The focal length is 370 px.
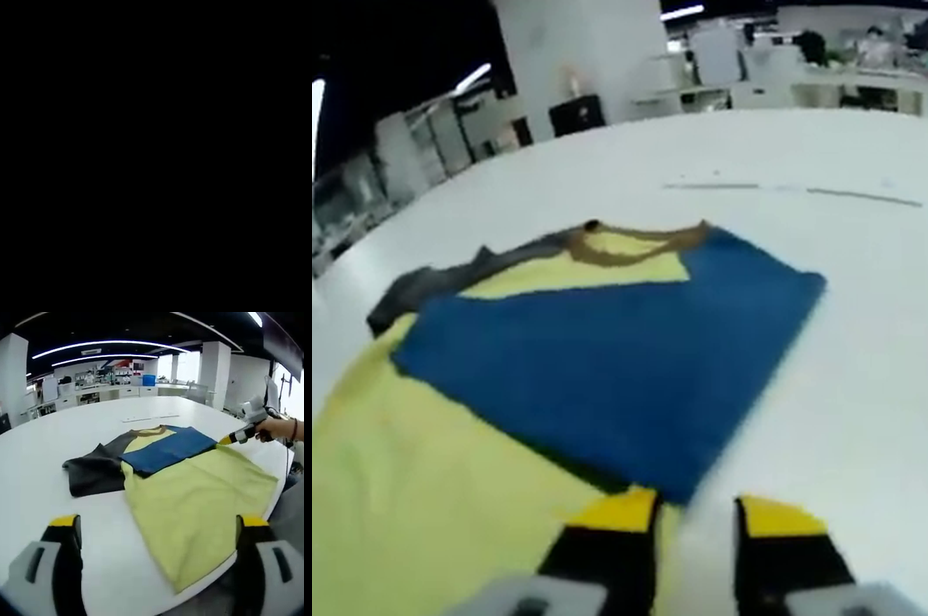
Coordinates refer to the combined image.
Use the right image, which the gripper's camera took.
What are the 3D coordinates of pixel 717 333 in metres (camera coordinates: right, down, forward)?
(0.050, 0.013, 0.186)

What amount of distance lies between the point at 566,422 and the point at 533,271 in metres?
0.176

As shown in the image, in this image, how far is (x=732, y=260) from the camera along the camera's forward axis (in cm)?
24.1

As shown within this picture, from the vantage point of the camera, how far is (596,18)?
7.298 ft

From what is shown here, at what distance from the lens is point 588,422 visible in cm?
16.5

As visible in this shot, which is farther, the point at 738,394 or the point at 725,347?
the point at 725,347

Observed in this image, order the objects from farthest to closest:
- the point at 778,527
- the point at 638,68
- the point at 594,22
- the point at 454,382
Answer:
1. the point at 638,68
2. the point at 594,22
3. the point at 454,382
4. the point at 778,527

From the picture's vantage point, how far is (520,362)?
0.711ft

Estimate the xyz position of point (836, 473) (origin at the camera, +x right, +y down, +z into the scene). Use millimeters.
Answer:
(78, 63, 110)

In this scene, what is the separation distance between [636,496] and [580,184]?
0.510 meters

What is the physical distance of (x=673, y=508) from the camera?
123 millimetres

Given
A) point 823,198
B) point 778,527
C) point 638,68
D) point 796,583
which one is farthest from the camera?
point 638,68

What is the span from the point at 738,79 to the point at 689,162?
2014 millimetres

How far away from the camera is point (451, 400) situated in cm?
21.8

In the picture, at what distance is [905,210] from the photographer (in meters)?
0.238

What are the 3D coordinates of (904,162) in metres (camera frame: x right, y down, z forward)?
(0.340, -0.190, 0.327)

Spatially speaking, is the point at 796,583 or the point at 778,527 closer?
the point at 796,583

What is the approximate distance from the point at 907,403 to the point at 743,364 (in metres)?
0.080

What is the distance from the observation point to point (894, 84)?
1.363 meters

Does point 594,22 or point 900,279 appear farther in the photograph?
point 594,22

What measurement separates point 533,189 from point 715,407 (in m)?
0.572

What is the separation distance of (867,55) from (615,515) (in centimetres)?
573.7

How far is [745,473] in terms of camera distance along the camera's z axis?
12.6cm
